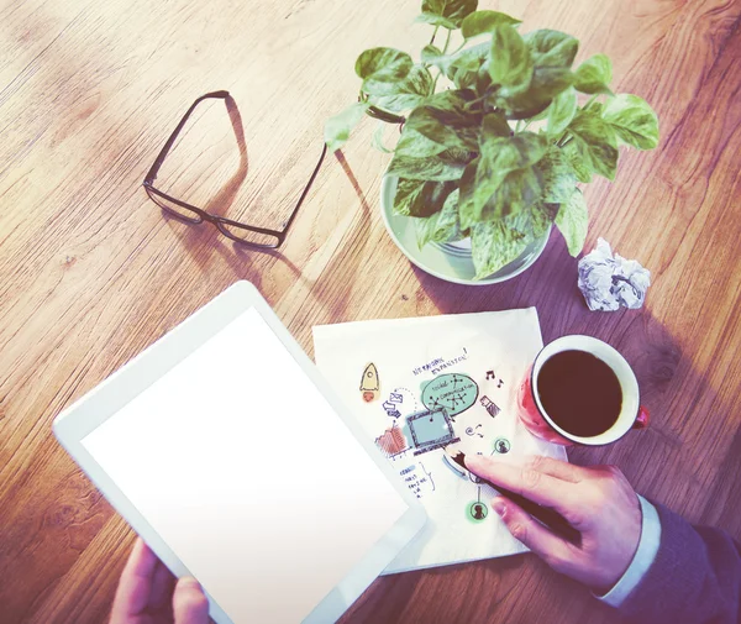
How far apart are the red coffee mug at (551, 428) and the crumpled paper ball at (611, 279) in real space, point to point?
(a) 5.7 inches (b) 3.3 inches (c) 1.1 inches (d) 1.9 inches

a

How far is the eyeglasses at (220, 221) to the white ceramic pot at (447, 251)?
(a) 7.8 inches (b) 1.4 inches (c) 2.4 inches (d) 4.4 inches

a

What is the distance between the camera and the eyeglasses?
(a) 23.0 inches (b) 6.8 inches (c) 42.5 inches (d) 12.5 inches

a

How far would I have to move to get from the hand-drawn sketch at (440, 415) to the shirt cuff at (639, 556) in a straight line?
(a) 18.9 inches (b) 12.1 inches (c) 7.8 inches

c

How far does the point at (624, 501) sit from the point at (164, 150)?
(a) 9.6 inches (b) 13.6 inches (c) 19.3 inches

c

